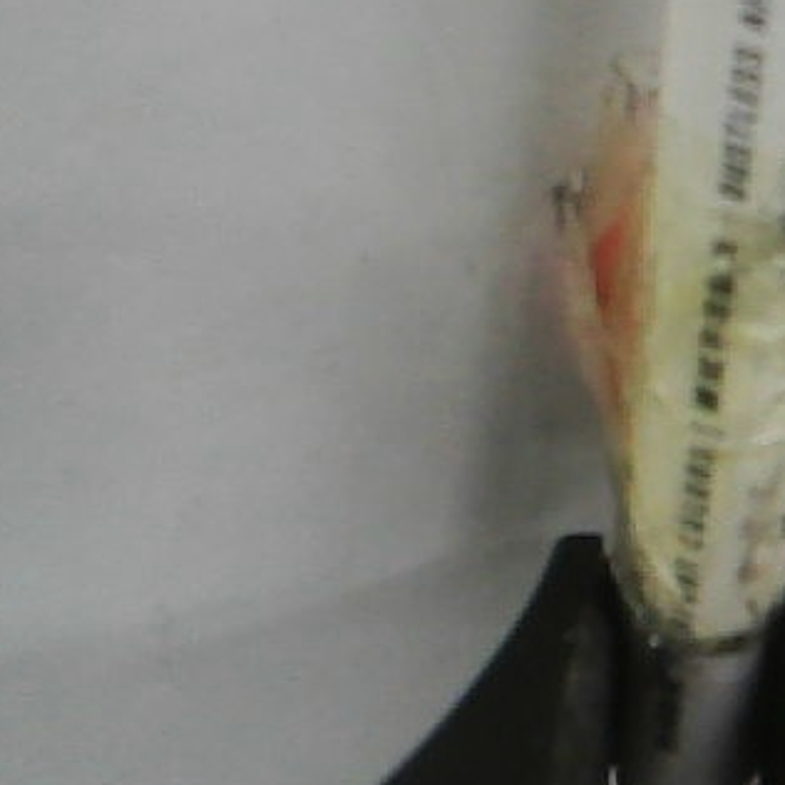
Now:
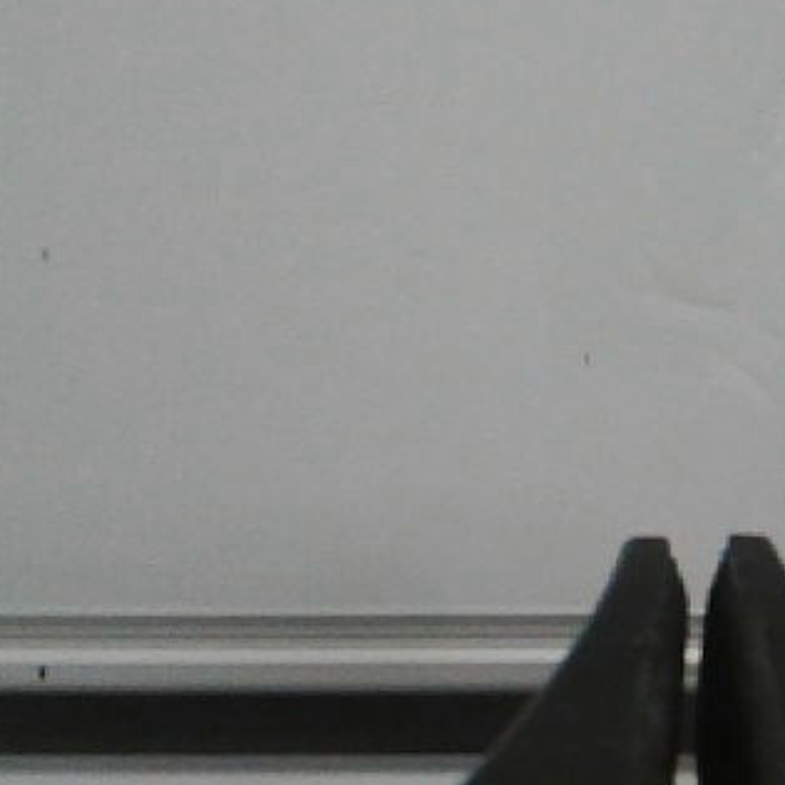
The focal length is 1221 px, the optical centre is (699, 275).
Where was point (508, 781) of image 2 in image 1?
on the gripper
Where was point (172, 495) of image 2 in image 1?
out of view
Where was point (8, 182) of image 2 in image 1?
out of view
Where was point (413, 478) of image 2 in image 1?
out of view
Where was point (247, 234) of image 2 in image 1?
out of view
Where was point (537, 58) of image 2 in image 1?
out of view
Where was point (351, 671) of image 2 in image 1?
out of view
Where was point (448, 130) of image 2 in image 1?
out of view
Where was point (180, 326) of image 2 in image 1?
out of view
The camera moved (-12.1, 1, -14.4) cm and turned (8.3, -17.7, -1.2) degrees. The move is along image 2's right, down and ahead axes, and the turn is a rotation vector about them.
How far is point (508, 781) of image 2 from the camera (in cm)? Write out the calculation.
Same point in image 1: it moves with the camera, so can't triangulate
Depth ≈ 7.3 cm
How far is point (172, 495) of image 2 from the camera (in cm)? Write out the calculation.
Same point in image 1: out of view, so can't triangulate
Depth ≈ 25.5 cm
